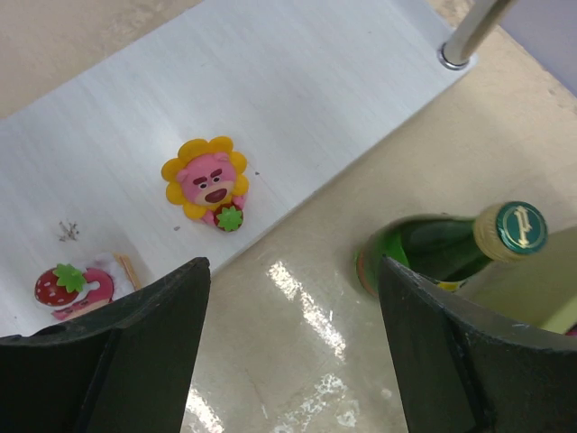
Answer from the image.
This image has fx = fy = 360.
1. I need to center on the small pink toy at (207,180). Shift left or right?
left
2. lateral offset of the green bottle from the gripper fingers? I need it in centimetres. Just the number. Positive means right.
+8.6
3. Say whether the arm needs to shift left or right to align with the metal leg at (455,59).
right
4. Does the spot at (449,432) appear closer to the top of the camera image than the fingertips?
no
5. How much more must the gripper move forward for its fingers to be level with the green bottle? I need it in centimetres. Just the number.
3.4
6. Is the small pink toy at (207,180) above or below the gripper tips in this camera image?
above
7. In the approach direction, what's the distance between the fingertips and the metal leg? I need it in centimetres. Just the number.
22.8
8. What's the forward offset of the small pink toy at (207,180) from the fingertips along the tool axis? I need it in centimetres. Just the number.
8.0
